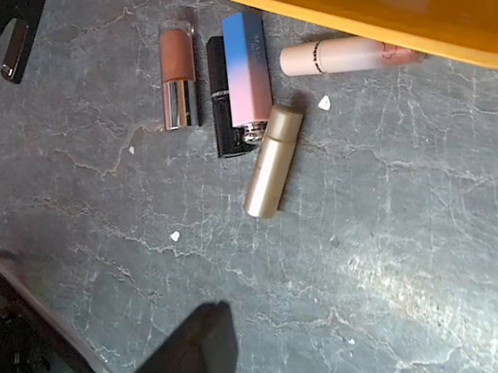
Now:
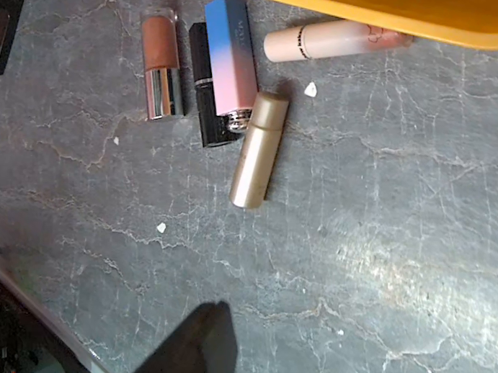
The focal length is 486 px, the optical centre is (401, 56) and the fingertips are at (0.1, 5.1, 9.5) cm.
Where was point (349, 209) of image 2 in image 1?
[361, 220]
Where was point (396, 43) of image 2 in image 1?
[408, 59]
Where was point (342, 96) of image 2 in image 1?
[355, 110]
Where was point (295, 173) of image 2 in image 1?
[308, 184]
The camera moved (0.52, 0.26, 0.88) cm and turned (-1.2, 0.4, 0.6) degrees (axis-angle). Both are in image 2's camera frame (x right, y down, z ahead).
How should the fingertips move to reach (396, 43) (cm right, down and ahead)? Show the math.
In image 1: (408, 59)
Lens distortion: small
With the camera's turn undone = (408, 59) rotated by (1.2, -0.4, -0.6) degrees = (405, 49)
Parallax in x = 405 − 396 = 9 px, too small to triangulate
Estimated depth ≈ 25.8 cm
Right of the camera = (x − centre x) × depth / focal length = (396 − 401) × 25.8 / 486 = -0.3 cm
Down from the camera = (y − centre y) × depth / focal length = (43 − 56) × 25.8 / 486 = -0.7 cm
From the fingertips = (right, down, depth) − fingertips = (-0.3, -0.7, 25.8) − (0.1, 5.1, 9.5) = (-0.4, -5.8, 16.3) cm
If I closed now, would that point be between the fingertips? no
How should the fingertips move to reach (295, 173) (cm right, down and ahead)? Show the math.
In image 1: (308, 184)
Lens distortion: small
With the camera's turn undone = (308, 184) rotated by (1.2, -0.4, -0.6) degrees = (306, 174)
Parallax in x = 306 − 295 = 11 px
Pixels from centre = 306 − 401 = -95 px
Depth = (focal length × move right − pixels from centre × move ahead) / parallax = (486 × 0.52 − (-95) × 0.88) / 11 = (252.72 − (-83.6)) / 11 = 336.32 / 11 = 30.6 cm
Right of the camera ≈ -6.7 cm
Down from the camera ≈ 6.8 cm
From the fingertips = (right, down, depth) − fingertips = (-6.7, 6.8, 30.6) − (0.1, 5.1, 9.5) = (-6.8, 1.7, 21.1) cm
If I closed now, would that point be between the fingertips? no
